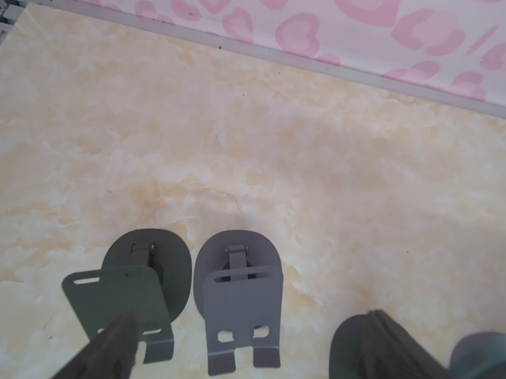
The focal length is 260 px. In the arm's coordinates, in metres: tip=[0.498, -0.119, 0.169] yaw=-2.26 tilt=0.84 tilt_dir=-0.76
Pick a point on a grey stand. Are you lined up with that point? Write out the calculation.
Grey stand: at (238, 282)
Spot straight below the gripper: (236, 305)
Offset right in the image ≈ 0.000 m
Offset up in the image ≈ 0.016 m
Image right, in the arm's axes = (cos(yaw), sin(yaw)) = (cos(-2.26), sin(-2.26)) = (-0.636, -0.772)
Image up, in the arm's axes = (-sin(yaw), cos(yaw)) = (0.772, -0.636)
Move = offset right * image right + offset up * image up = 0.000 * (-0.636, -0.772) + 0.016 * (0.772, -0.636) = (0.012, -0.010) m
Goal = tip + move = (0.498, -0.119) + (0.012, -0.010) = (0.510, -0.129) m
Distance to move = sqrt(0.012^2 + (-0.010)^2) = 0.016 m
Lined up (within 0.02 m)? 0.016 < 0.02, so yes
